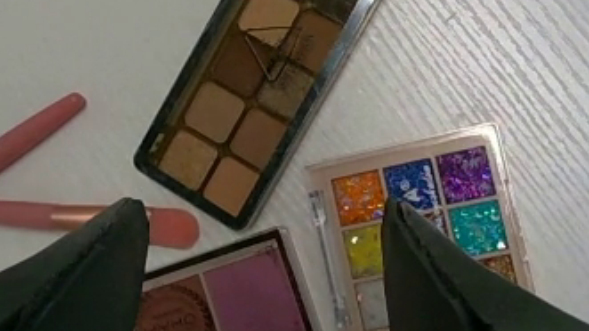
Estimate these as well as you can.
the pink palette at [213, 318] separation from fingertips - 13 cm
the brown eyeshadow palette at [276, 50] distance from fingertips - 12 cm
